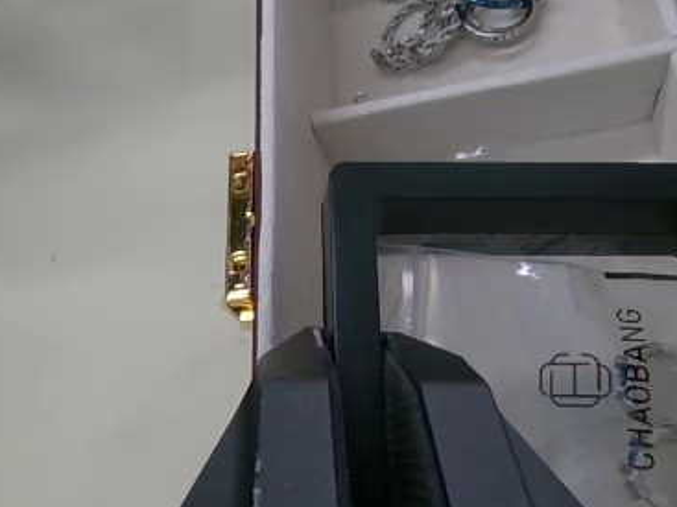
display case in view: YES.
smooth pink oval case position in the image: Smooth pink oval case not visible.
